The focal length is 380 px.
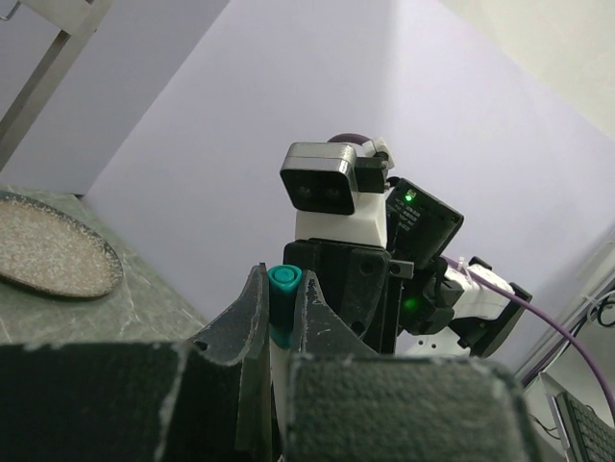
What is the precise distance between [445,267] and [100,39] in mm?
726

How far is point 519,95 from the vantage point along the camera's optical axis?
78.9 cm

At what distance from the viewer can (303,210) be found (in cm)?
24.3

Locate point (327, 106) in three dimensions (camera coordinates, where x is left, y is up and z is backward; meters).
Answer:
(-0.047, 0.285, -0.843)

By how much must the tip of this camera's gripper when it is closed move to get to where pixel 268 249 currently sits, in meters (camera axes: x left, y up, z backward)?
(0.080, -0.019, -0.708)

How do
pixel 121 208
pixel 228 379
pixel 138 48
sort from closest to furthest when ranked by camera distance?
1. pixel 228 379
2. pixel 138 48
3. pixel 121 208

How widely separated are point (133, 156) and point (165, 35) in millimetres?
288

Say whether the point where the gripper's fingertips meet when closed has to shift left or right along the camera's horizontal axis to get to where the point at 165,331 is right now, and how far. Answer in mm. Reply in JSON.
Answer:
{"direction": "left", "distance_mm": 248}

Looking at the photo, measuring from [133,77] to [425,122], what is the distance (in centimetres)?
63.8

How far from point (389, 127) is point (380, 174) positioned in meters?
0.657

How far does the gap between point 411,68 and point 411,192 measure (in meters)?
0.646

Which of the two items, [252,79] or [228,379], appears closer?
[228,379]

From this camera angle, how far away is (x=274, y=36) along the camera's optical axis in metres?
0.862

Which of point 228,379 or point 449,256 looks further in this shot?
point 449,256

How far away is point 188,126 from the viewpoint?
88.9 centimetres

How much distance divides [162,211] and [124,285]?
0.783ft

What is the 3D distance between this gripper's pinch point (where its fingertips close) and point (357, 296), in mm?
66

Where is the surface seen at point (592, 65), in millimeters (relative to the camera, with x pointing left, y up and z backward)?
(-595, 348, -774)

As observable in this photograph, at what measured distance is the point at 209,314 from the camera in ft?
2.871

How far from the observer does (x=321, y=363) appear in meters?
0.033

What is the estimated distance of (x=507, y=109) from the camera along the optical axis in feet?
2.597

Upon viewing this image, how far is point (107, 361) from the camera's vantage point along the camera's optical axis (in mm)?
33

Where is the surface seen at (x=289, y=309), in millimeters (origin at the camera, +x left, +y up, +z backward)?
(4, -20, -100)

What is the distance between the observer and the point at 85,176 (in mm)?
883

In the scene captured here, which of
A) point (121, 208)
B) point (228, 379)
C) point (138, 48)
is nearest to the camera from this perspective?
point (228, 379)

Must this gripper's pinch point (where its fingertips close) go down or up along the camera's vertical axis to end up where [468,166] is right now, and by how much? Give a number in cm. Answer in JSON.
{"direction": "up", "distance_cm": 16.0}
